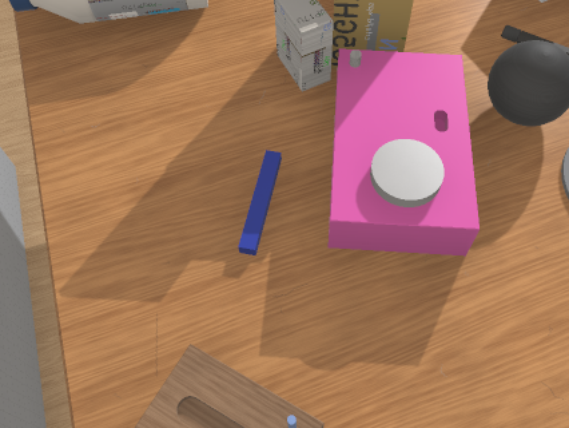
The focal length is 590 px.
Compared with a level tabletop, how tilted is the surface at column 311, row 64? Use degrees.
about 90 deg

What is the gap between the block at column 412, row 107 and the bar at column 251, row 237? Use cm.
about 3 cm

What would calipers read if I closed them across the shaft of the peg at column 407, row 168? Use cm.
about 4 cm

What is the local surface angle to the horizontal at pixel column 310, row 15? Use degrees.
about 0 deg

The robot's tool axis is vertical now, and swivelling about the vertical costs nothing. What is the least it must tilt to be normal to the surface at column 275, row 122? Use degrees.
about 0 deg

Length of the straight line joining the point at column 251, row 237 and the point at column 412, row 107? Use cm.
about 13 cm

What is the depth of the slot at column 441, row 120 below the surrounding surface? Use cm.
about 1 cm

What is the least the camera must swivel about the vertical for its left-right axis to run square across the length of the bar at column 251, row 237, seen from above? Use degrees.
about 16 deg

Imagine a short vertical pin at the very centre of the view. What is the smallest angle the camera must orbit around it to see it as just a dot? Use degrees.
about 28 deg

